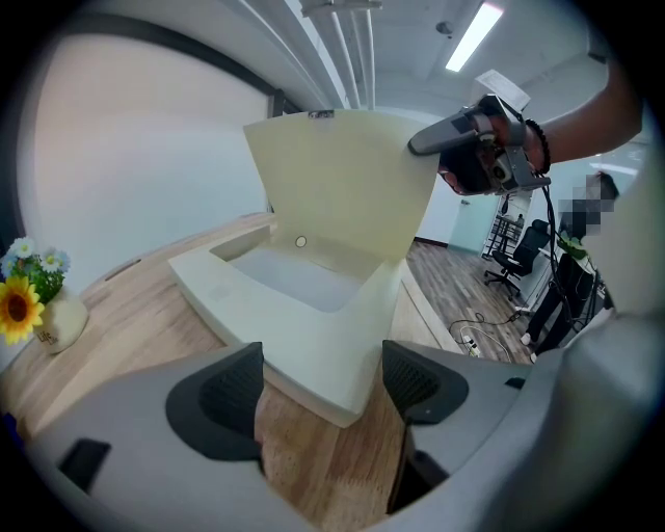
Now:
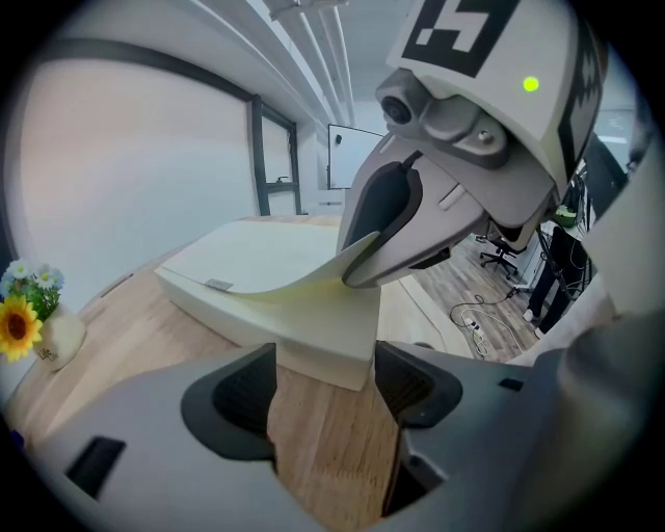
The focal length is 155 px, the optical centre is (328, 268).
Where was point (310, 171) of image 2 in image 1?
hidden
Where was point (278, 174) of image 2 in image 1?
hidden
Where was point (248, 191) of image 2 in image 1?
[262, 186]
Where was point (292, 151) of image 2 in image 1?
hidden
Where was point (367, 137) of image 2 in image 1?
hidden
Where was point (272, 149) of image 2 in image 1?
hidden
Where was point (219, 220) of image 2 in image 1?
[231, 213]
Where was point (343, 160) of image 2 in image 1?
hidden
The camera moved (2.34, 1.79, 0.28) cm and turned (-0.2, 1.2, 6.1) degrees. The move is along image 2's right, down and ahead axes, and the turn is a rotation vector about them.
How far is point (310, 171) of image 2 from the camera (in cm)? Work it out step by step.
Match in image 1: hidden, so can't triangulate
Depth: about 196.9 cm
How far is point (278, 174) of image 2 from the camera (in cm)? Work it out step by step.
Match in image 1: hidden, so can't triangulate
Depth: about 161.9 cm
